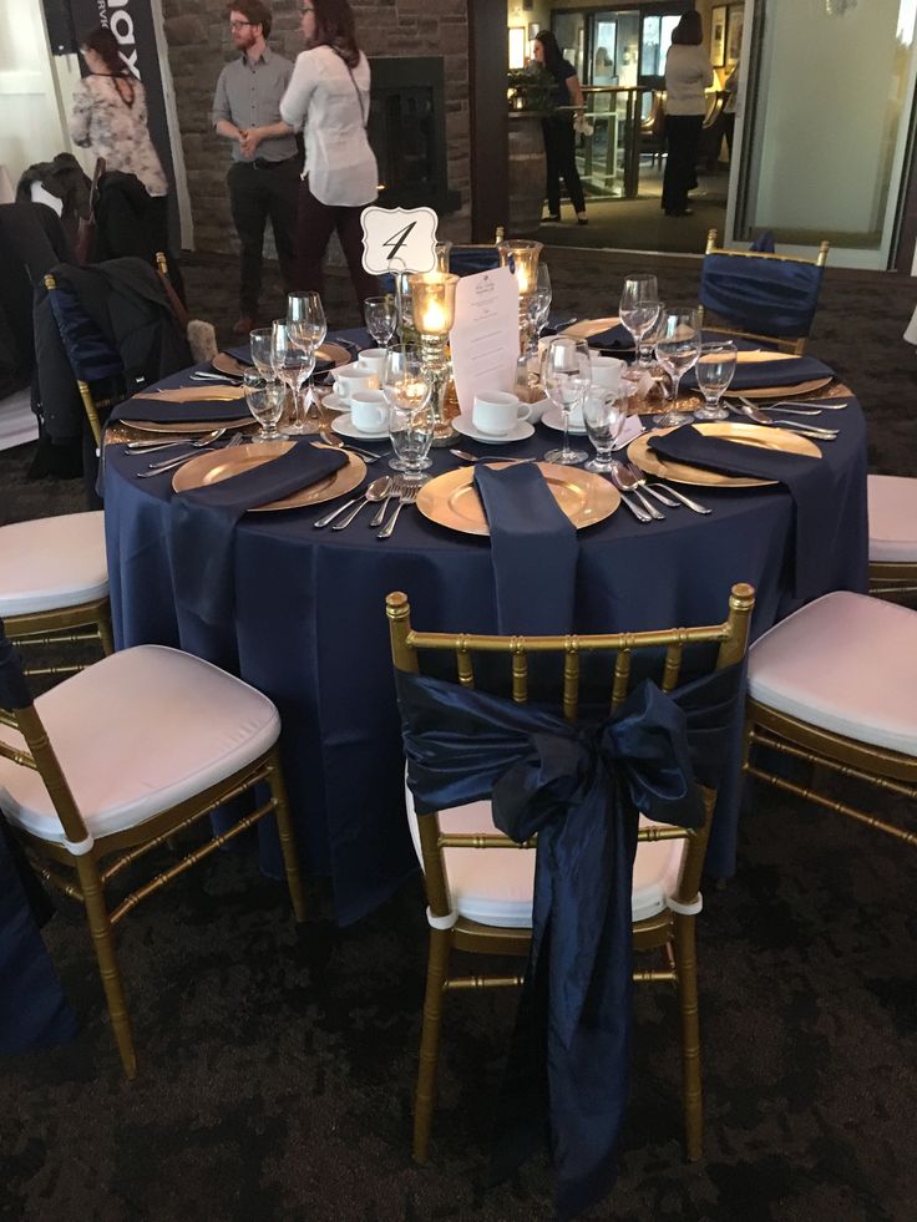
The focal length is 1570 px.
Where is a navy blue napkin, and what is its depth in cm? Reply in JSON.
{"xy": [222, 518], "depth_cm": 264.6}
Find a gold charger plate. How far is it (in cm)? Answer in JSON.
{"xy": [562, 482], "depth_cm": 274.2}
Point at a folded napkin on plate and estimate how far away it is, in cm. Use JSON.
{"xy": [779, 470], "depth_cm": 273.5}
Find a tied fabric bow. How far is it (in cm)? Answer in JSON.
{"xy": [570, 883], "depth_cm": 221.0}
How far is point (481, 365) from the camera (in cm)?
300.8
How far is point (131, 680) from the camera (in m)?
2.809
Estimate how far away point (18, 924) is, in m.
2.629
